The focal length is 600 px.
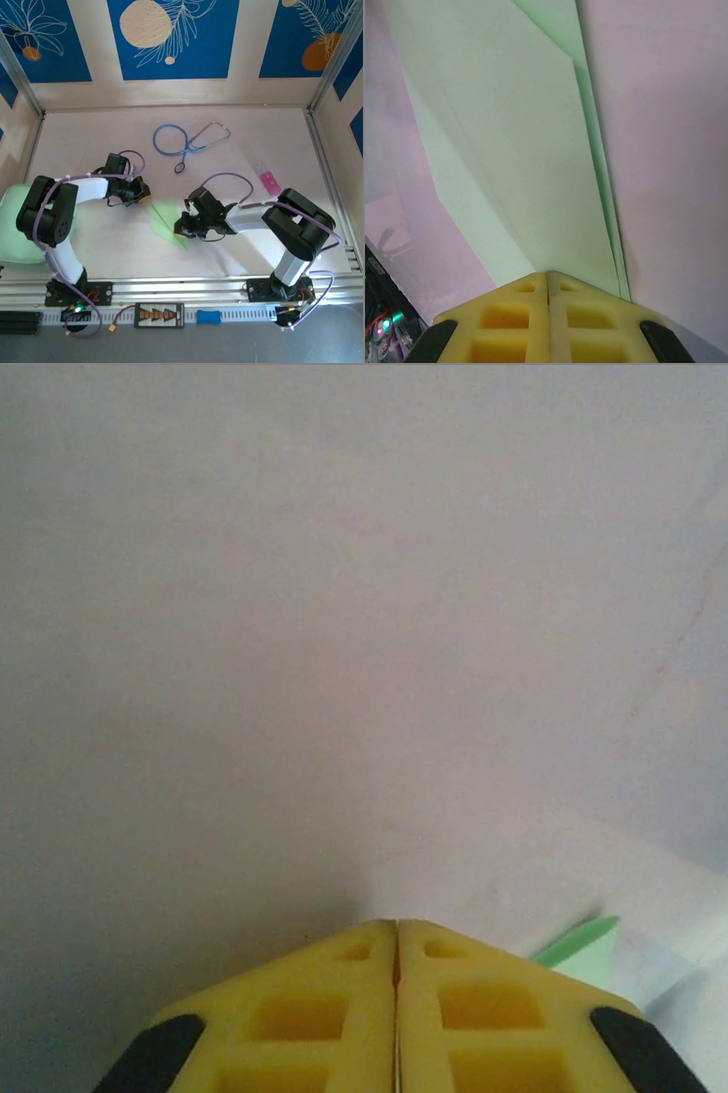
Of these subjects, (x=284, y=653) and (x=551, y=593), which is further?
(x=551, y=593)

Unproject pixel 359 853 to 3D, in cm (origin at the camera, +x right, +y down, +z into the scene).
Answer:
(-0.1, 1.9, 9.2)

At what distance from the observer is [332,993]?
0.071 m

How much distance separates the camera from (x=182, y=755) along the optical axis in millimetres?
69

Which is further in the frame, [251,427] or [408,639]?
[408,639]

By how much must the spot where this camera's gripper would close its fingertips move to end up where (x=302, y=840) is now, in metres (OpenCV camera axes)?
(-0.014, -0.019, -0.009)

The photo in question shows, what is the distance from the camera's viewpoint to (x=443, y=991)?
0.228 feet

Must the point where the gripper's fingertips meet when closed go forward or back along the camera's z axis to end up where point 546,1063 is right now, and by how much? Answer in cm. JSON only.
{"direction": "back", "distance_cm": 3.6}

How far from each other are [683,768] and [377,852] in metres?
0.109

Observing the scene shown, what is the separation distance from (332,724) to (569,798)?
0.222ft

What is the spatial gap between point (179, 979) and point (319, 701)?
1.60 inches

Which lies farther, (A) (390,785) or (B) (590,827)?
(B) (590,827)

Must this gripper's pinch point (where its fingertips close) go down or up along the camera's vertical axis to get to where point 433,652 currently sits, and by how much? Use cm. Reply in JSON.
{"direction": "up", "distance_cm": 4.6}

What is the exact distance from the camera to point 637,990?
191 mm

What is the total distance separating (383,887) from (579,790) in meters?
0.055

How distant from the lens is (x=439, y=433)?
0.077m

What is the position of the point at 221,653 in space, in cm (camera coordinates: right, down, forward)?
(-1.6, -0.8, 6.8)

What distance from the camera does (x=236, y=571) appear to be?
0.066m

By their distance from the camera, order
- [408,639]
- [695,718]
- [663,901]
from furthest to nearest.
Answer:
1. [663,901]
2. [695,718]
3. [408,639]

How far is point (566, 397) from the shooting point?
0.292ft

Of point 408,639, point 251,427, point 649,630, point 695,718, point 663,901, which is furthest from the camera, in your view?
point 663,901

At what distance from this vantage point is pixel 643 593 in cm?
12.0

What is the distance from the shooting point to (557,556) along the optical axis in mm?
99

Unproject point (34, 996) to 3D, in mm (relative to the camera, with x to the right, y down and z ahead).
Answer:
(-37, 30, 67)

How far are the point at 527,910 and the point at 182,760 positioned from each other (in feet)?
0.296

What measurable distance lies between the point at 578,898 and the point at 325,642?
0.337 feet

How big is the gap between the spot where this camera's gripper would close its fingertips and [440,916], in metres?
0.019
